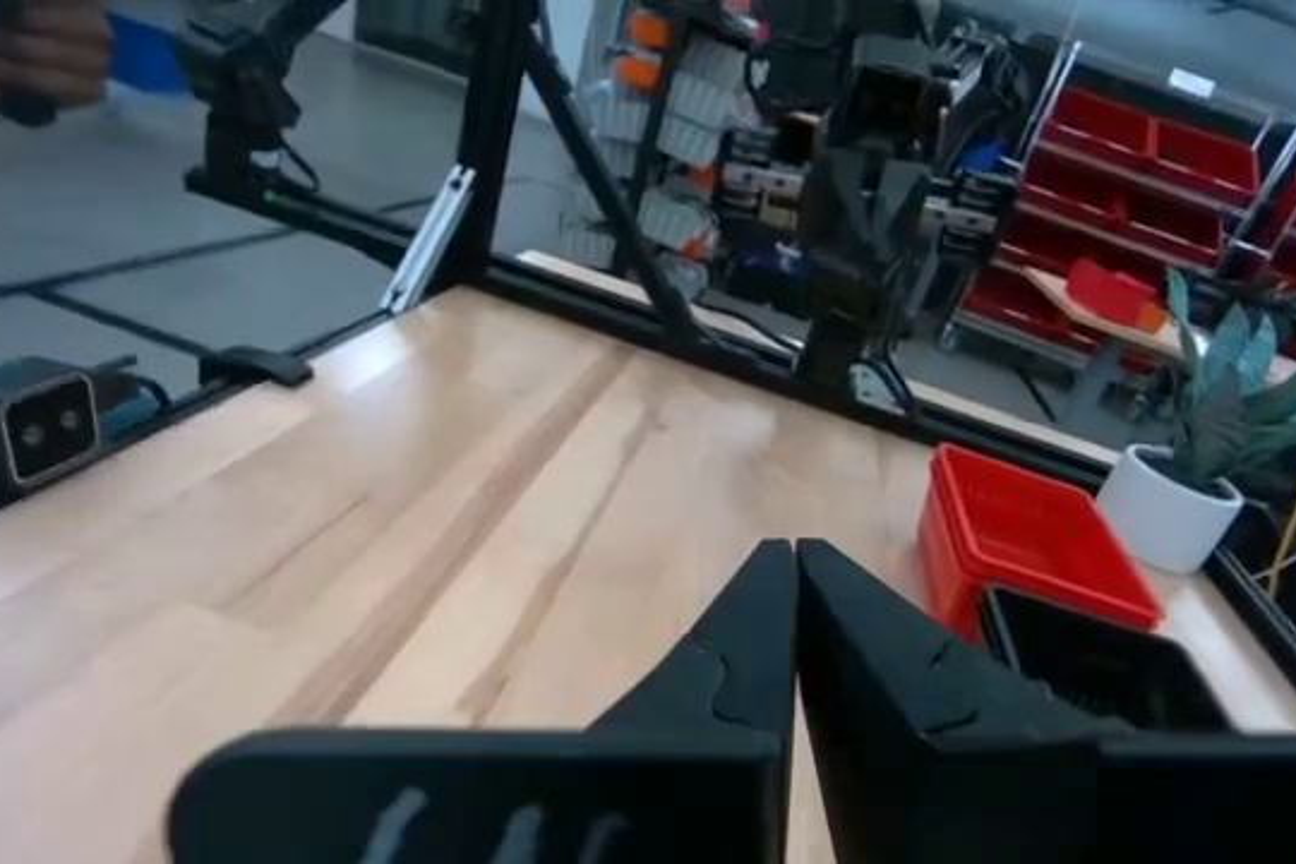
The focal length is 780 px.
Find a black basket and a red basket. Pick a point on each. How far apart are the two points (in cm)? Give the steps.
Black basket: at (1110, 668), depth ≈ 40.7 cm
Red basket: at (1206, 164), depth ≈ 353.3 cm
Gap across the image ≈ 246.7 cm
Depth gap = 353.3 - 40.7 = 312.6 cm
Total distance = √(gap across the image² + depth gap²) = √(246.7² + 312.6²) = 398.2 cm
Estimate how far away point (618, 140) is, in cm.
260.1
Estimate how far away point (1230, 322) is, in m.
0.642
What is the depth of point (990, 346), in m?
3.848
